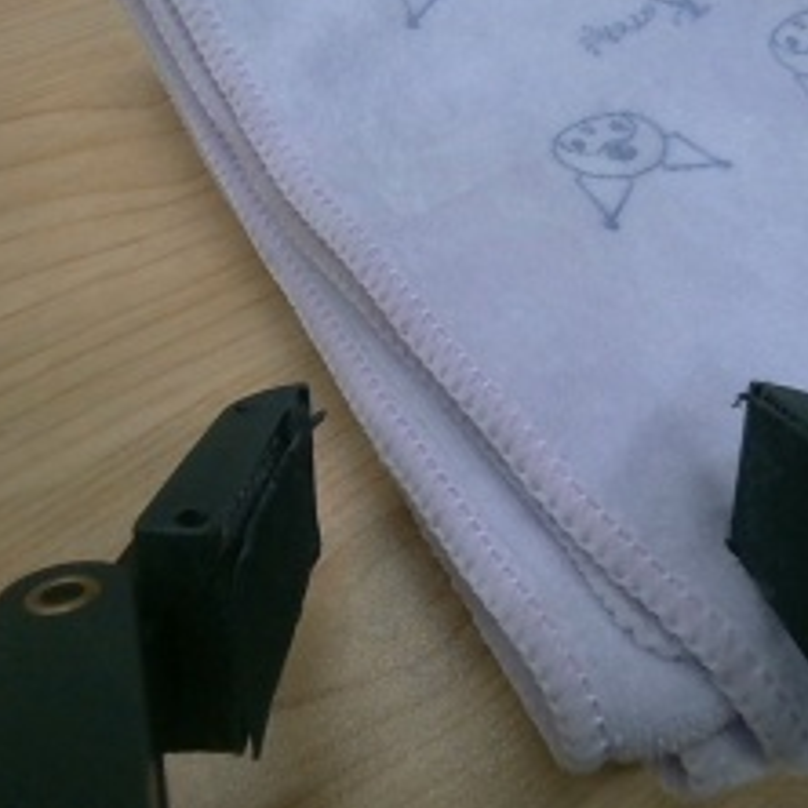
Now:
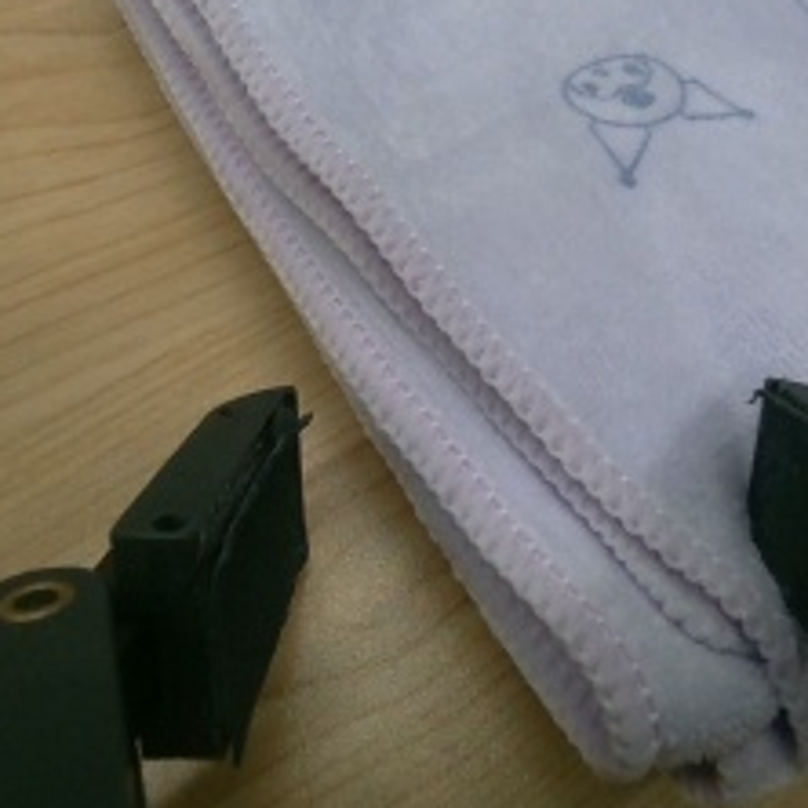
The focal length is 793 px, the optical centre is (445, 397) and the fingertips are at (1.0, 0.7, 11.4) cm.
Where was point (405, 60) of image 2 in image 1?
[408, 126]
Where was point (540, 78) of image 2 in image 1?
[531, 137]
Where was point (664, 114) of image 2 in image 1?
[646, 166]
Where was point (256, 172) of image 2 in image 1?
[281, 234]
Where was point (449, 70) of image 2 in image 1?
[448, 135]
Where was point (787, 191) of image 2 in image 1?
[759, 232]
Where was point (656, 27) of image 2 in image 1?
[642, 86]
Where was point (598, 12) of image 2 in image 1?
[587, 75]
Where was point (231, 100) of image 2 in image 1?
[262, 168]
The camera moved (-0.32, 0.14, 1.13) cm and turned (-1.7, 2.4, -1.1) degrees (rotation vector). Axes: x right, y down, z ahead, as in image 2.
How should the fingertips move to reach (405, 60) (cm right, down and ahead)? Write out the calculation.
Same point in image 1: (408, 126)
Lens distortion: small
Without the rotation = (408, 126) rotated by (1.7, -2.4, 1.1) degrees = (380, 98)
Parallax in y = 98 - 60 = 38 px
Pixels from centre = 98 - 397 = -299 px
Depth = (focal length × move down - pixels from centre × move ahead) / parallax = (793 × 0.14 - (-299) × 1.13) / 38 = (111.02 - (-337.87)) / 38 = 448.89 / 38 = 11.8 cm
Right of the camera = (x - centre x) × depth / focal length = (405 - 445) × 11.8 / 793 = -0.6 cm
Down from the camera = (y - centre y) × depth / focal length = (60 - 397) × 11.8 / 793 = -5.0 cm
Offset = (right, down, depth) - fingertips = (-0.6, -5.0, 11.8) - (1.0, 0.7, 11.4) = (-1.6, -5.7, 0.4) cm
Is that point where the fingertips would close? no
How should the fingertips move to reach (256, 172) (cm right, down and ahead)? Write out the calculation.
Same point in image 1: (281, 234)
Lens distortion: small
Without the rotation = (281, 234) rotated by (1.7, -2.4, 1.1) degrees = (248, 204)
Parallax in y = 204 - 172 = 32 px
Pixels from centre = 204 - 397 = -193 px
Depth = (focal length × move down - pixels from centre × move ahead) / parallax = (793 × 0.14 - (-193) × 1.13) / 32 = (111.02 - (-218.09)) / 32 = 329.11 / 32 = 10.3 cm
Right of the camera = (x - centre x) × depth / focal length = (256 - 445) × 10.3 / 793 = -2.5 cm
Down from the camera = (y - centre y) × depth / focal length = (172 - 397) × 10.3 / 793 = -2.9 cm
Offset = (right, down, depth) - fingertips = (-2.5, -2.9, 10.3) - (1.0, 0.7, 11.4) = (-3.5, -3.6, -1.1) cm
Is that point where the fingertips would close? no
